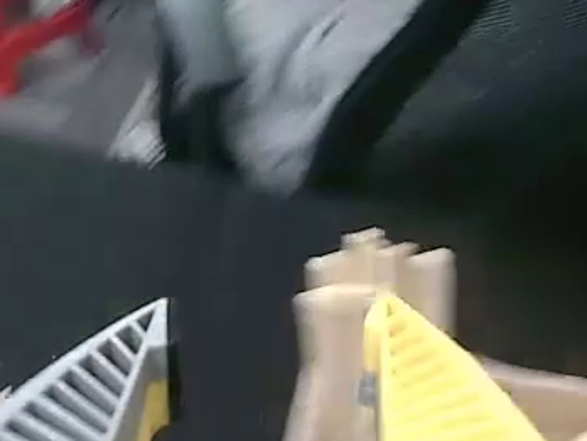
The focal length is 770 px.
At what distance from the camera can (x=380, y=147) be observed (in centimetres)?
54.9

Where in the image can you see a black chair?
(577,19)

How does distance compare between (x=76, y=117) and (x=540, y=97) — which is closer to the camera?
(x=540, y=97)

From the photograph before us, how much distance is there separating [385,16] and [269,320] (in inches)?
13.66

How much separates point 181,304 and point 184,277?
17 millimetres

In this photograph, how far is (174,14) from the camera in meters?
0.693

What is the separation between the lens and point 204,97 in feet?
2.191

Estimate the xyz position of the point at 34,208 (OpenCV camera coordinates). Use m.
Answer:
(-0.144, -0.006, 0.415)

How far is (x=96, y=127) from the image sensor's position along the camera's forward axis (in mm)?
1442

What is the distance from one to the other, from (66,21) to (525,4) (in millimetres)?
1289

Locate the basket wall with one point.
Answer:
(375, 281)

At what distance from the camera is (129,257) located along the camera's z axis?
40.5cm

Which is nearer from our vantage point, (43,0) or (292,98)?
(292,98)

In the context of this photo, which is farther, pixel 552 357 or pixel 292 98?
pixel 292 98

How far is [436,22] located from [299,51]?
23.7 centimetres

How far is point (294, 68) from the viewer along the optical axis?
2.209 feet

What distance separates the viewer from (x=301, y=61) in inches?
26.41

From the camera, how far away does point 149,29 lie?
1681mm

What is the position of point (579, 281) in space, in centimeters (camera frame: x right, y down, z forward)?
(16.0, 3.3, 45.1)
